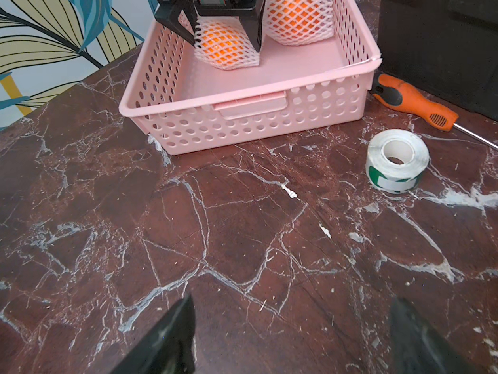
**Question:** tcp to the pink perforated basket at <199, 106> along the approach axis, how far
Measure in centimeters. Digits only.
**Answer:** 17.9

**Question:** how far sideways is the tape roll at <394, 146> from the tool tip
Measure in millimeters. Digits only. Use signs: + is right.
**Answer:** +101

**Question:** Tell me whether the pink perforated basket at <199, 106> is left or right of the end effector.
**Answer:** left

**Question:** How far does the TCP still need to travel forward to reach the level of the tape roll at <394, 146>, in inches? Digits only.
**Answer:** 6.9

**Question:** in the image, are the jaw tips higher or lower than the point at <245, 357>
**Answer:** higher

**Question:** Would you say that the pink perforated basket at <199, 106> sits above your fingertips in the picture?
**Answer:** yes

